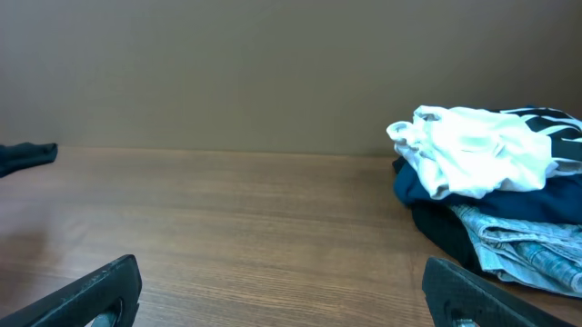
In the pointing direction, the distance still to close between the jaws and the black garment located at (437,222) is 23.5 cm.
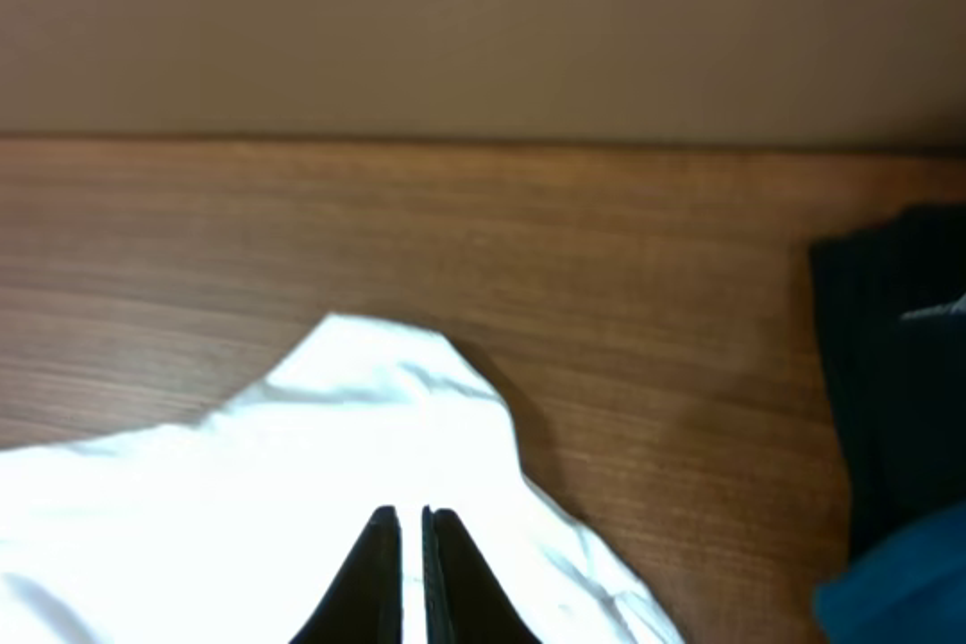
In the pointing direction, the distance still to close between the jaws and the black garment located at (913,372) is 9.6 cm.
